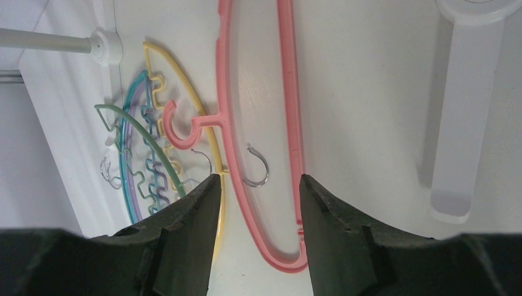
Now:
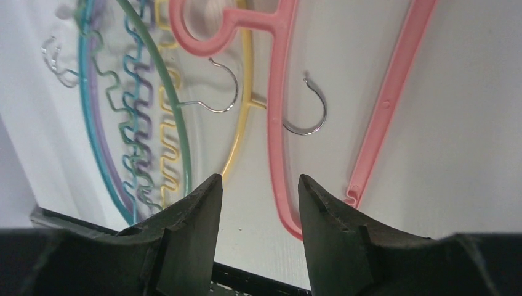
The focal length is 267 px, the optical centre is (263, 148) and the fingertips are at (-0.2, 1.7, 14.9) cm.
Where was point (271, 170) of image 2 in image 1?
[245, 218]
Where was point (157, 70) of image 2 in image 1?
[163, 163]
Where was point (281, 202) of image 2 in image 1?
[259, 241]
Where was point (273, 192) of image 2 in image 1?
[251, 234]
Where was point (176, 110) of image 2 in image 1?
[179, 188]
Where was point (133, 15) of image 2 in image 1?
[145, 132]
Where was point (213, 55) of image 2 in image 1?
[192, 146]
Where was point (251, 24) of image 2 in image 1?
[208, 123]
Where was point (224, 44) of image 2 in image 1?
[196, 138]
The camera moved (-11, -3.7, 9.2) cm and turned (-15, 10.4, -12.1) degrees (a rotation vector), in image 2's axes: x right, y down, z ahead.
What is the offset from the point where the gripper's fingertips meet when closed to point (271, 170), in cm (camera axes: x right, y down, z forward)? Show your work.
In image 1: (245, 218)
Lens distortion: small
Corrected for the turn = (245, 218) rotated by (15, -10.4, 12.1) degrees = (189, 138)
Disparity in x = 189 - 271 = -82 px
Pixels from centre = 189 - 263 = -74 px
Depth = (focal length · move right - pixels from centre · move ahead) / disparity = (267 · (-11) - (-74) · 9.2) / (-82) = (-2937 - (-680.8)) / (-82) = -2256.2 / (-82) = 27.5 cm
Right of the camera = (x - centre x) · depth / focal length = (271 - 263) · 27.5 / 267 = 0.8 cm
Down from the camera = (y - centre y) · depth / focal length = (170 - 148) · 27.5 / 267 = 2.3 cm
Offset = (right, down, depth) - fingertips = (0.8, 2.3, 27.5) - (-0.2, 1.7, 14.9) = (1.0, 0.6, 12.6) cm
Between the fingers? no
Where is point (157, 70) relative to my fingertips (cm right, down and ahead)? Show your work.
In image 1: (163, 163)
Lens distortion: small
Corrected for the turn = (163, 163) rotated by (15, -10.4, 12.1) degrees = (106, 61)
Disparity in x = 106 - 157 = -51 px
Pixels from centre = 106 - 263 = -157 px
Depth = (focal length · move right - pixels from centre · move ahead) / disparity = (267 · (-11) - (-157) · 9.2) / (-51) = (-2937 - (-1444.4)) / (-51) = -1492.6 / (-51) = 29.3 cm
Right of the camera = (x - centre x) · depth / focal length = (157 - 263) · 29.3 / 267 = -11.6 cm
Down from the camera = (y - centre y) · depth / focal length = (70 - 148) · 29.3 / 267 = -8.6 cm
Offset = (right, down, depth) - fingertips = (-11.6, -8.6, 29.3) - (-0.2, 1.7, 14.9) = (-11.4, -10.3, 14.4) cm
Between the fingers? no
